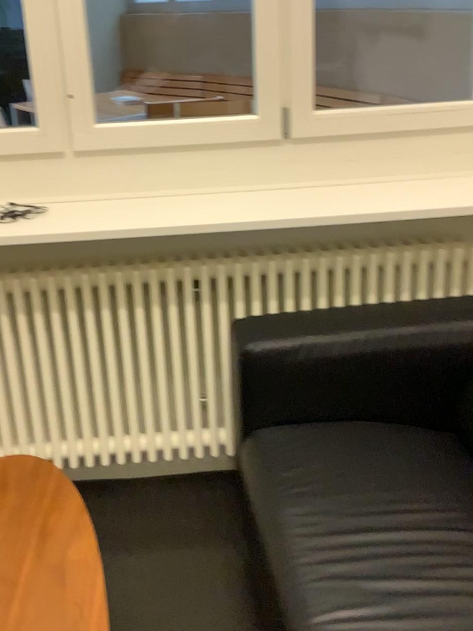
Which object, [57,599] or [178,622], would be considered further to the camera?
[178,622]

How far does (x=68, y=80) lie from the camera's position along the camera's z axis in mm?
2153

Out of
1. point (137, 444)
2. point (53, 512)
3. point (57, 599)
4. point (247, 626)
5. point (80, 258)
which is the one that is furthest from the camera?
point (137, 444)

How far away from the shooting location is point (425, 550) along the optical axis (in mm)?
1584

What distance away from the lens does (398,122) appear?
225cm

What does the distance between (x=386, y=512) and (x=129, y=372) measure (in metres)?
0.90

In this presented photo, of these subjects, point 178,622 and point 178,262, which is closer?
point 178,622

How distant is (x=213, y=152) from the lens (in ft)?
7.47

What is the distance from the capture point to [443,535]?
1.63 meters

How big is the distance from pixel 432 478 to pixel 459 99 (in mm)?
1715

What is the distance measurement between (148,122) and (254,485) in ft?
3.47

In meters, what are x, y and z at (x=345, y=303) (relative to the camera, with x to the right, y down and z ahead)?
(0.30, -0.03, 2.23)

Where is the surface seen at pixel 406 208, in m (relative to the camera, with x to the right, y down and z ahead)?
(0.43, -0.27, 2.05)

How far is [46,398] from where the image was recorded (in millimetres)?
2289

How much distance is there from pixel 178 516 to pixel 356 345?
0.82m

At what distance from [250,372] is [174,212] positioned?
1.53 ft

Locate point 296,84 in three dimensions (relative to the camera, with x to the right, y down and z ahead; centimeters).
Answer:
(17, -64, 221)

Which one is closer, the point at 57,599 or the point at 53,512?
the point at 57,599

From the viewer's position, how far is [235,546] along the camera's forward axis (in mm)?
2268

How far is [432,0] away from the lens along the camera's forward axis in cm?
327

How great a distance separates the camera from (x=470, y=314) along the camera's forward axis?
208 cm

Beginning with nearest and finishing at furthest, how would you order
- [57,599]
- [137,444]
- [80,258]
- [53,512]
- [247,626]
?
1. [57,599]
2. [53,512]
3. [247,626]
4. [80,258]
5. [137,444]

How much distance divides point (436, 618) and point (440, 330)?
780 mm
